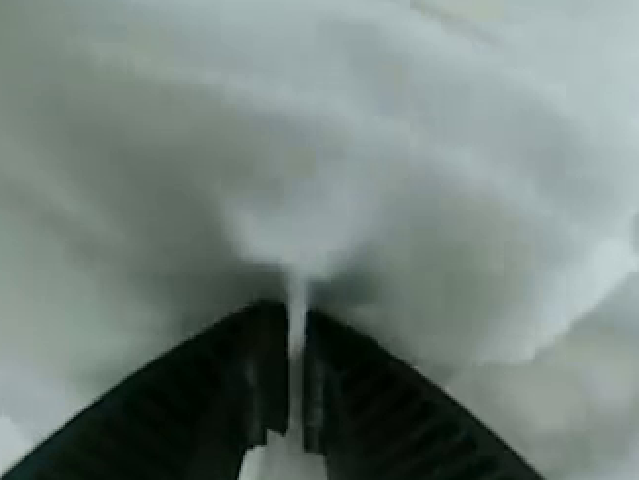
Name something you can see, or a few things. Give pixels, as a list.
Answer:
- white shirt (279, 34)

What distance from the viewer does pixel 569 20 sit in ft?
0.314

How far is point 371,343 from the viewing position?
0.119 m

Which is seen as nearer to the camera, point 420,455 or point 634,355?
point 420,455

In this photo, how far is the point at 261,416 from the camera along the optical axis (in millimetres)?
124

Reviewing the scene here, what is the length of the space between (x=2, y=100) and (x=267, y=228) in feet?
0.124

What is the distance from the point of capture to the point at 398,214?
0.118m

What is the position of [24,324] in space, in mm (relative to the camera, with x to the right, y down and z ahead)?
(-44, 13, 135)

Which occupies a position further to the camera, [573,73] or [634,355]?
[634,355]

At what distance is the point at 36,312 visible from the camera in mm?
133

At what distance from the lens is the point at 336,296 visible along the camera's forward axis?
0.128 meters

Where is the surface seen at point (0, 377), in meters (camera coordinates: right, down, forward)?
(-0.050, 0.022, 0.142)

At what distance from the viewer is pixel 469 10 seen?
3.85 inches

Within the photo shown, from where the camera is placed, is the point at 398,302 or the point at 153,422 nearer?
the point at 153,422

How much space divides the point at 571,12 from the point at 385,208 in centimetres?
3.6

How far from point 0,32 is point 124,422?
0.161 feet

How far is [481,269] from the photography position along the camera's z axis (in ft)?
0.396

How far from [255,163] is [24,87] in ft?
0.099
